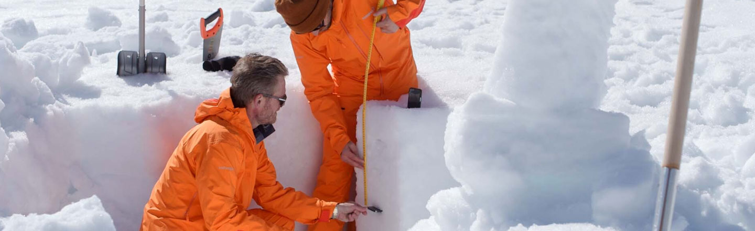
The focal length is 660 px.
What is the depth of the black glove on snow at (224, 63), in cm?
398.2
